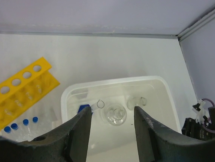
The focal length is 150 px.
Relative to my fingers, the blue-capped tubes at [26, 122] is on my left.
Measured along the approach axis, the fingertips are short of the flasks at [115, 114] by 0.17 m.
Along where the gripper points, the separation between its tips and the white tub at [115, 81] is 0.19 m.
